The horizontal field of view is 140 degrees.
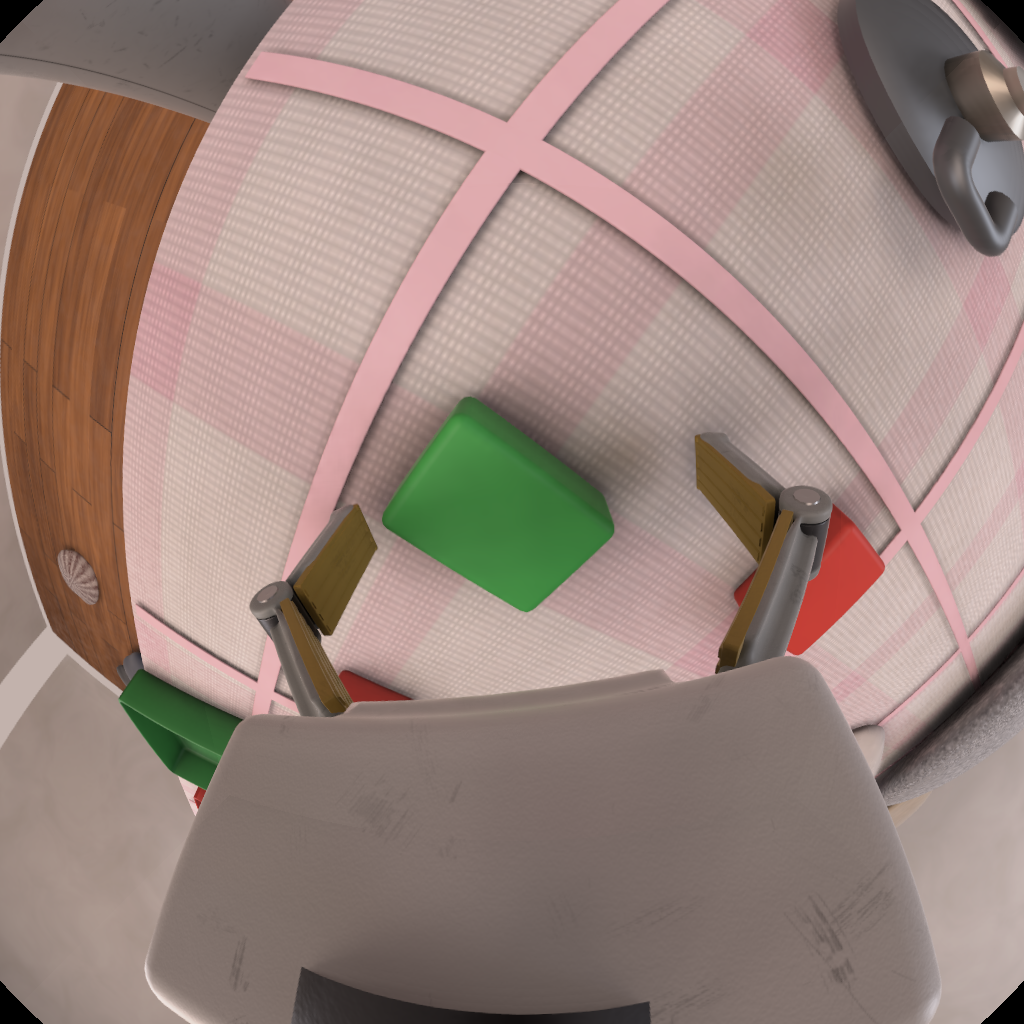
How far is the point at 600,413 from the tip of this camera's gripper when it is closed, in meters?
0.047

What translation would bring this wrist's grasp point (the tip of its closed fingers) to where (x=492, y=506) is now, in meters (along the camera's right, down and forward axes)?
(-0.013, 0.006, -0.014)

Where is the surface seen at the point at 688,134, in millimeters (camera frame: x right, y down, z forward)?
(72, -153, 109)

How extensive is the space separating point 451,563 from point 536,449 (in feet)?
0.192

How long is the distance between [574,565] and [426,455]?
7.4 centimetres

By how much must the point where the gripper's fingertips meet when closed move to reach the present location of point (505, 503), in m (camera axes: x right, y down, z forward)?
(-0.008, 0.004, -0.015)

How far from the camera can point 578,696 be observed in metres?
0.056

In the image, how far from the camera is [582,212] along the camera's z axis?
5.19 inches

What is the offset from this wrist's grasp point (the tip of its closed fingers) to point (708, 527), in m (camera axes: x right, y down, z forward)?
(0.096, 0.016, 0.027)

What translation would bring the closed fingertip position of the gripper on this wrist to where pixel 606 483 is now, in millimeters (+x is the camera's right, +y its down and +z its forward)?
(38, -5, 17)

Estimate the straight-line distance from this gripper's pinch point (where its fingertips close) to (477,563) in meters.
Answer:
0.035

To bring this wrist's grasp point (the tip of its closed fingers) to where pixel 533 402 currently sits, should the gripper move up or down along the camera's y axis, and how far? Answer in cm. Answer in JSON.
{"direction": "up", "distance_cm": 3.8}

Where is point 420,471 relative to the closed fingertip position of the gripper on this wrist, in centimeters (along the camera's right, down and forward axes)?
(-4.0, -0.7, -2.0)

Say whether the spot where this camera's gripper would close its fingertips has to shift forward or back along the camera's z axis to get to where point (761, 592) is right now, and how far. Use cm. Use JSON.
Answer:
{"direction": "back", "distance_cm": 9.4}

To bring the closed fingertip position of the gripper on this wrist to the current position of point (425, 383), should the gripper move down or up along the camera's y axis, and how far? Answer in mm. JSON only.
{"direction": "up", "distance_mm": 47}

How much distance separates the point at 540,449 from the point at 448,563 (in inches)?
2.40

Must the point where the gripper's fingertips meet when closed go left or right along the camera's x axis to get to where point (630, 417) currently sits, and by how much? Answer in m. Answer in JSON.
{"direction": "right", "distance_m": 0.046}

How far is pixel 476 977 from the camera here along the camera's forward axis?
21 mm

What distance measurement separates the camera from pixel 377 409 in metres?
0.171

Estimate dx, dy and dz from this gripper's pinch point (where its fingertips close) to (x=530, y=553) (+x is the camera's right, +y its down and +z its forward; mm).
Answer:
(2, 24, -4)
